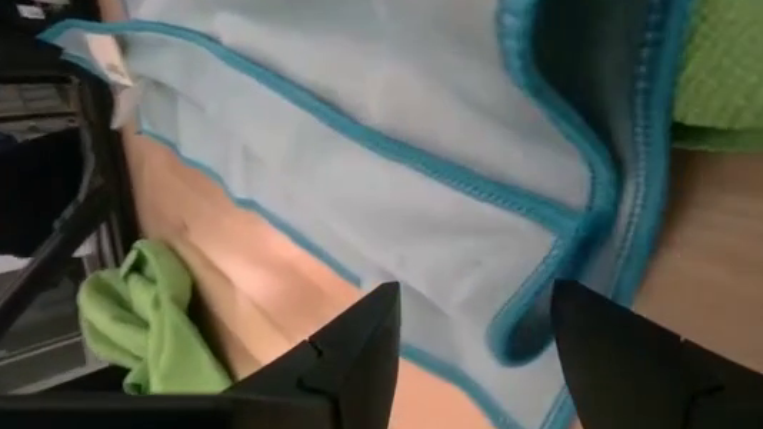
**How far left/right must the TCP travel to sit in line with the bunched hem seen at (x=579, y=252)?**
2.4 cm to the right.

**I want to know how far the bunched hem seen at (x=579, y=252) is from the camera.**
11.0 cm.

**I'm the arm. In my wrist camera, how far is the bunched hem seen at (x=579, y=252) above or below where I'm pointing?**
1.0 cm up.

